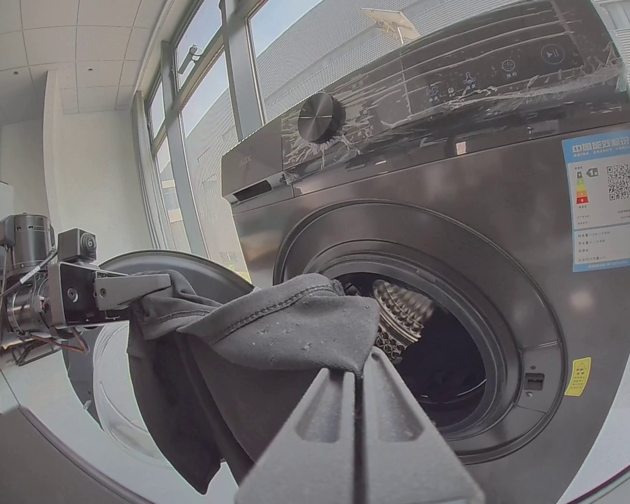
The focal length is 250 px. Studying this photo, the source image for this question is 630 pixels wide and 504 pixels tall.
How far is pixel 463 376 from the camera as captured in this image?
337mm

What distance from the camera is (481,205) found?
0.578 feet

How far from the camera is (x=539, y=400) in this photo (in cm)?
18.6

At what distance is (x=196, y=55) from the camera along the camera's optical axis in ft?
5.118

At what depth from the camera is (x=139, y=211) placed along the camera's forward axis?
3.036m

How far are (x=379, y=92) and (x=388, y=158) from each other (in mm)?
67

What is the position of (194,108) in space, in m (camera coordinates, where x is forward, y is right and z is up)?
(1.931, -1.142, 1.252)

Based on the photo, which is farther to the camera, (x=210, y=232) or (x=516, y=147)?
(x=210, y=232)

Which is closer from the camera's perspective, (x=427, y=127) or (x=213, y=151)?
(x=427, y=127)

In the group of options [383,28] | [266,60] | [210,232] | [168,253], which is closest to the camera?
[168,253]

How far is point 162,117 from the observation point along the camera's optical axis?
2.556 meters

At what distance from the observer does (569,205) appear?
0.410 ft

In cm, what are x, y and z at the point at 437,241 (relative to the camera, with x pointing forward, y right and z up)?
(21.9, 11.8, 0.8)

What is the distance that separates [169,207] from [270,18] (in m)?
2.645

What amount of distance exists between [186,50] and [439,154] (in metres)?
2.769

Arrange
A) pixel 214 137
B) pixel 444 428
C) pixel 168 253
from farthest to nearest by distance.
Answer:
pixel 214 137 > pixel 168 253 > pixel 444 428

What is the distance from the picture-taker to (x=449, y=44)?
5.66 inches

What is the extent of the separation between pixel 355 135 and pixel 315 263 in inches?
7.45

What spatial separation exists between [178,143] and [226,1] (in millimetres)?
1501

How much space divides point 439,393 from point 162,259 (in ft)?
1.653

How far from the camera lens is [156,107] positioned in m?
2.686

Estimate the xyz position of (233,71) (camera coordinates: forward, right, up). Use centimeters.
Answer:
(117.0, -50.4, 100.5)

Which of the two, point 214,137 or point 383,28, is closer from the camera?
point 383,28
